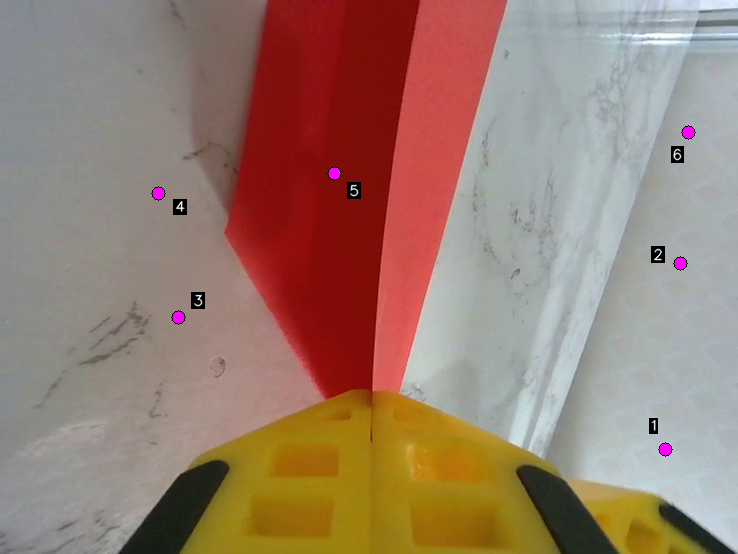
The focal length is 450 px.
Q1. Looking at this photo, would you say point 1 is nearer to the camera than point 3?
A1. No.

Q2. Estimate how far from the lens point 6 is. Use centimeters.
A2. Seen from the camera, point 6 lies at a depth of 61.0cm.

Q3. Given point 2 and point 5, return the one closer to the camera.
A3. The nearer to the camera, of point 2 and point 5, is point 5.

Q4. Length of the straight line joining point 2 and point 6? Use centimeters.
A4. Between point 2 and point 6, the distance is 18.2cm.

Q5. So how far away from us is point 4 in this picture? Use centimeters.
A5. Measured from the camera, point 4 is 8.0cm away.

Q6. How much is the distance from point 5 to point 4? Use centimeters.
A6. Going straight from point 5 to point 4 covers 3.4cm.

